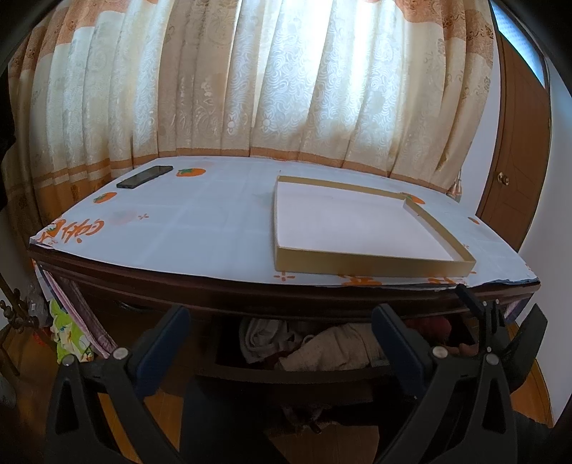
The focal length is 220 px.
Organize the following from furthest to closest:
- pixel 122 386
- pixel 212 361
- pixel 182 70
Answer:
1. pixel 182 70
2. pixel 212 361
3. pixel 122 386

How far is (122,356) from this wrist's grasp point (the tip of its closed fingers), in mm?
94

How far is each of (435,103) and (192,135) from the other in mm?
846

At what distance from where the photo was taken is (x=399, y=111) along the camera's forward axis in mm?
555

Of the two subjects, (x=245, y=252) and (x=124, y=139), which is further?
(x=124, y=139)

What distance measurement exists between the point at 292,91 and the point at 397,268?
0.592 metres

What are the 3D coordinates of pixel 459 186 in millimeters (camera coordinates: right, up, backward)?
(793, 251, -696)

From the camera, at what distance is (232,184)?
1.423ft

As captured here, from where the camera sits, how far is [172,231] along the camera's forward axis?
0.260 metres

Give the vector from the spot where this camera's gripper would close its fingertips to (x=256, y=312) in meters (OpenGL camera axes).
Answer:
(-0.023, -0.034, -0.080)

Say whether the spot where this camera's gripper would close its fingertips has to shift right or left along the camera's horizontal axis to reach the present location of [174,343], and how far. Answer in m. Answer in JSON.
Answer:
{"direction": "left", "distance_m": 0.047}

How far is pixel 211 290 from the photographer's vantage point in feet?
0.645

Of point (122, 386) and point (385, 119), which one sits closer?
point (122, 386)

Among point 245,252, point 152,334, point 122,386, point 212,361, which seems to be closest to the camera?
point 122,386

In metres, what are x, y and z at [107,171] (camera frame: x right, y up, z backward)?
(-0.655, 0.274, -0.601)

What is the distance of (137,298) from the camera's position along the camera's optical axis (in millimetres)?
201

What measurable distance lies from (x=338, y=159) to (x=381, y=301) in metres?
0.595

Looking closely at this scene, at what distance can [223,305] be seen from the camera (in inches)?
8.20

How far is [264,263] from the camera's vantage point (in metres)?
0.226

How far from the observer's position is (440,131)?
0.552 meters

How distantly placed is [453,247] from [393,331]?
1.035 feet

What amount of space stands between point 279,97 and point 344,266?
22.64 inches

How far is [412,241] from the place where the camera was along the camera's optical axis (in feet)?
1.023

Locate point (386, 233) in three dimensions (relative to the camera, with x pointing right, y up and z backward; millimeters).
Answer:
(171, 15, -320)

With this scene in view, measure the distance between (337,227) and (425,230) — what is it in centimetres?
20.2

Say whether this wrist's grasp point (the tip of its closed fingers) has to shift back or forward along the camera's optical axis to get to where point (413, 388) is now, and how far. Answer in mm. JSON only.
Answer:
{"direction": "back", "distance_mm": 79}

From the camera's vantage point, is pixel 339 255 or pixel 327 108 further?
pixel 327 108
